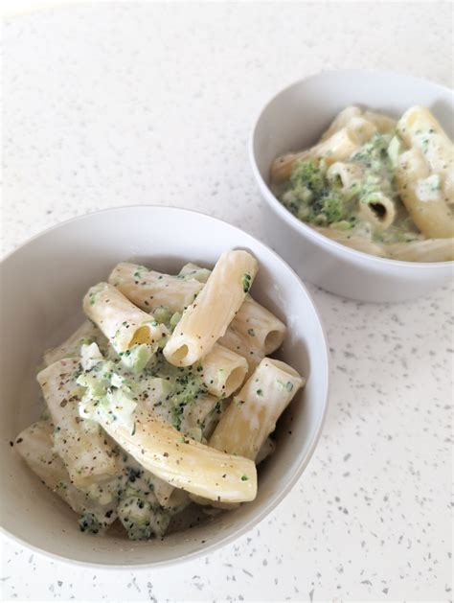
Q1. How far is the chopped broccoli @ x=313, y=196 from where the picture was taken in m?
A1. 0.324 meters

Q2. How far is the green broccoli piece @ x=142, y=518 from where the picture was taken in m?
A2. 0.249 meters

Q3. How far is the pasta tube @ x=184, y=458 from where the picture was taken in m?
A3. 0.242 meters

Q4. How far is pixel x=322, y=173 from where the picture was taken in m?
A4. 0.328 meters

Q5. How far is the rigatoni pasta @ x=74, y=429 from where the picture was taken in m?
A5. 0.258 meters

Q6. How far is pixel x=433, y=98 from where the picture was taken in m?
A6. 0.359 meters

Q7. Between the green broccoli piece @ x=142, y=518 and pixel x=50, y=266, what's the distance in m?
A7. 0.099 meters

